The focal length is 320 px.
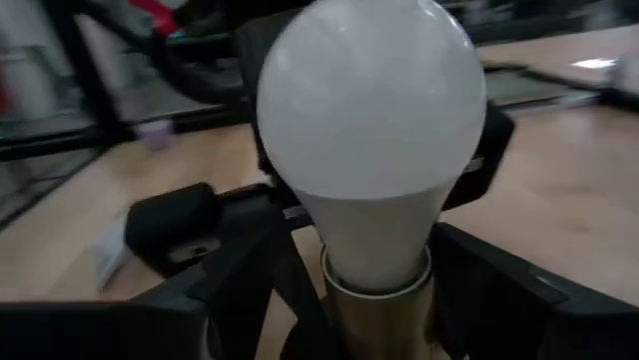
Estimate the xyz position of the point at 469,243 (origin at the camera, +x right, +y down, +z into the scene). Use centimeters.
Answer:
(4.0, 1.6, 8.7)

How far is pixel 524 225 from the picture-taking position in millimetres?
237

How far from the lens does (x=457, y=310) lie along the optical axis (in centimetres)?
8.9

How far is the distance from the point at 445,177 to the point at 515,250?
18.4 cm

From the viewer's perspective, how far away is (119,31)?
47.8cm

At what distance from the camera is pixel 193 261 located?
15.4 cm

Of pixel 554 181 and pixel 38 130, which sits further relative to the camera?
pixel 38 130

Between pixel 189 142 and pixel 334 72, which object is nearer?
pixel 334 72

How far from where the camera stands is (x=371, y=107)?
6.5 cm

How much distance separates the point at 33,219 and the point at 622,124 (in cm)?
66.9

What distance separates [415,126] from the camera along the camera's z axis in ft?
0.22

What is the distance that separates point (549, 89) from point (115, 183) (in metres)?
0.62

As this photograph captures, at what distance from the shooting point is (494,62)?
0.77 metres

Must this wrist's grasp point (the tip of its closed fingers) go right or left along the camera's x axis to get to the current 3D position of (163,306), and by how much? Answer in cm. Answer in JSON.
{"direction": "left", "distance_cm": 3.8}

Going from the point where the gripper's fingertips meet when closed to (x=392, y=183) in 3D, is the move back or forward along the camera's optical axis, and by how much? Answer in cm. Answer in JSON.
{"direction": "back", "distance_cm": 4.0}

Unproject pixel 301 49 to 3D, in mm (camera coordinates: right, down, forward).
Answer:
(-5, -29, 69)

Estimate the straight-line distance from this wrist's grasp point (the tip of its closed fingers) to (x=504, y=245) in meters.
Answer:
0.16

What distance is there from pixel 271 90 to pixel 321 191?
0.99 inches

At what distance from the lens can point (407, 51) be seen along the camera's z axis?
2.56 inches

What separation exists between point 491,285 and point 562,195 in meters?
0.25

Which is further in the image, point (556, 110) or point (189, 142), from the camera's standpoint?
point (189, 142)

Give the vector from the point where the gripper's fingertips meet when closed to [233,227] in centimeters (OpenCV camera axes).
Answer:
(-5.1, 0.1, 3.7)

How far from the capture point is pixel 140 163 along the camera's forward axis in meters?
0.46

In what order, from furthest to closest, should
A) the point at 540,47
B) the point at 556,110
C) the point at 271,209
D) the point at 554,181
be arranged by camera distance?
the point at 540,47 > the point at 556,110 > the point at 554,181 > the point at 271,209

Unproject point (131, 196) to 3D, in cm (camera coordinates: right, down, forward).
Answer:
(-21.9, 1.5, 37.1)

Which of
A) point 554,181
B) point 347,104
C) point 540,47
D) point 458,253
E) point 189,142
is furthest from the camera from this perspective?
point 540,47

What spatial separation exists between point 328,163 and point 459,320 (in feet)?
0.19
